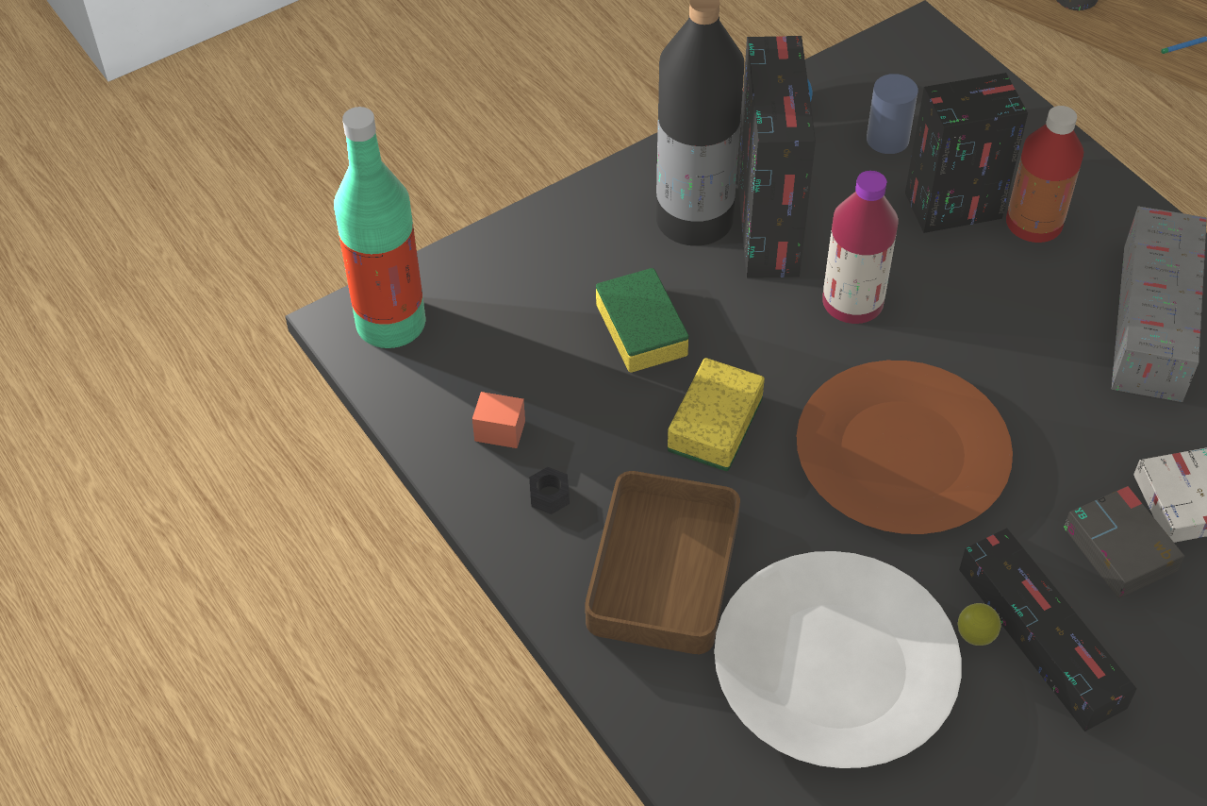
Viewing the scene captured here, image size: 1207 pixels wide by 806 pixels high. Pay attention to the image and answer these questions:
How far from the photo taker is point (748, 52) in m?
1.903

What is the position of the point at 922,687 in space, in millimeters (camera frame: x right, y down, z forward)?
(296, 263, 1664)

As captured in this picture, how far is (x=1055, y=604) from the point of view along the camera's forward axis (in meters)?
1.681

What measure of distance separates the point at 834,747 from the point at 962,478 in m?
0.337

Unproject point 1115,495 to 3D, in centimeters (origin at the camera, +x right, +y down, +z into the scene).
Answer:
(50.3, 9.1, 176.8)

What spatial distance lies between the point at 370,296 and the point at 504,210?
9.87 inches

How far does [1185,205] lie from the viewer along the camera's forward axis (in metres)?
2.997

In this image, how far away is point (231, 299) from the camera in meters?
2.888

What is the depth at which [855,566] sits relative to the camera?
173.3cm

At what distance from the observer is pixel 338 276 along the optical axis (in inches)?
114.84

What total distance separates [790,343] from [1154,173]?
1.374 metres

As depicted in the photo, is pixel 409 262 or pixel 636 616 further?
pixel 409 262

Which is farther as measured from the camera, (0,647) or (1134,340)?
(0,647)

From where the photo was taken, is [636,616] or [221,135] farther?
[221,135]

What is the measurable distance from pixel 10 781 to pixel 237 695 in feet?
1.023

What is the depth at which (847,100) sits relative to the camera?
215.3 centimetres

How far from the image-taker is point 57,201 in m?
3.023
